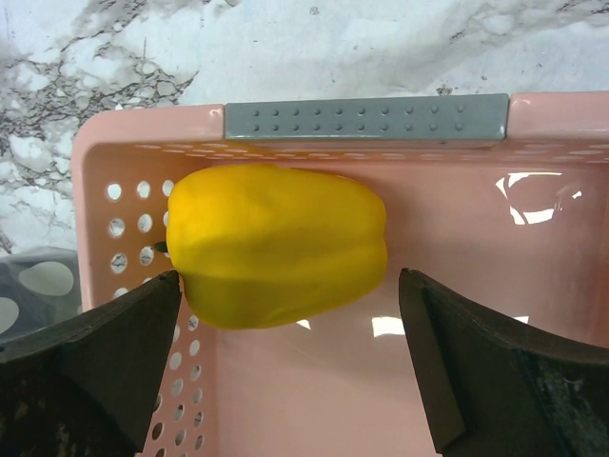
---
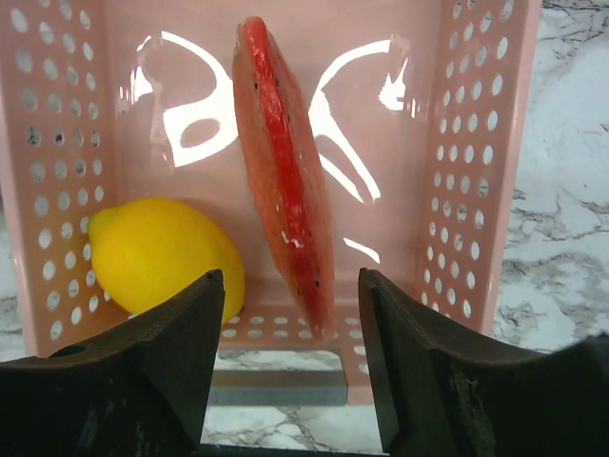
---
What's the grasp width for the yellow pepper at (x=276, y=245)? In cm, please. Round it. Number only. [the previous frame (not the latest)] 9
